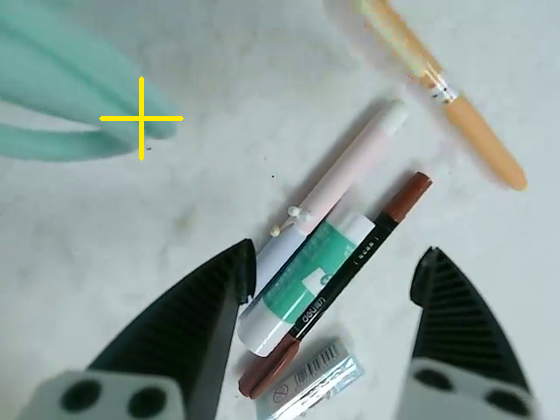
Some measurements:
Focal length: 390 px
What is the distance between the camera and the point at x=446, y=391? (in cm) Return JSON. {"estimate_cm": 7.6}
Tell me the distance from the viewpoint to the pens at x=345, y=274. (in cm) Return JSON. {"estimate_cm": 18.8}
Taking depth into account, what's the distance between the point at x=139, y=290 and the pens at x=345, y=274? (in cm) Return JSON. {"estimate_cm": 9.7}
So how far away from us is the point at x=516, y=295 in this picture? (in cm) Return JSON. {"estimate_cm": 21.9}
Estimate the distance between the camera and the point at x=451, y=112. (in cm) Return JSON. {"estimate_cm": 18.5}
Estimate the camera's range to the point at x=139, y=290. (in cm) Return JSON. {"estimate_cm": 18.5}
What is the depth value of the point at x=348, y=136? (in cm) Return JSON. {"estimate_cm": 18.0}
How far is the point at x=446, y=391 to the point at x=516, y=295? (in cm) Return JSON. {"estimate_cm": 17.2}
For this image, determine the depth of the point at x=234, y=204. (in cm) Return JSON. {"estimate_cm": 18.1}
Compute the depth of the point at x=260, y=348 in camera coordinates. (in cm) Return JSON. {"estimate_cm": 18.7}
